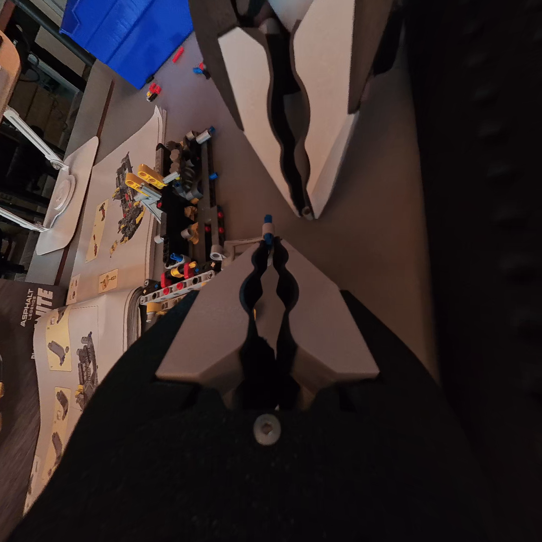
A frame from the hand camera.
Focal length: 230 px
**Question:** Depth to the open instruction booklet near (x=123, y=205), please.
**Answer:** 31.4 centimetres.

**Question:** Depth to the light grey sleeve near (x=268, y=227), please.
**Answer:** 13.4 centimetres.

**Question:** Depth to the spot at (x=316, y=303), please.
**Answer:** 9.0 centimetres.

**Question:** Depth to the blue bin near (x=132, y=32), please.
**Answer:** 31.8 centimetres.

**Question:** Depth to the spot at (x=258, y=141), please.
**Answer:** 13.4 centimetres.

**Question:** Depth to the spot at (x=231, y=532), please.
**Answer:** 3.7 centimetres.

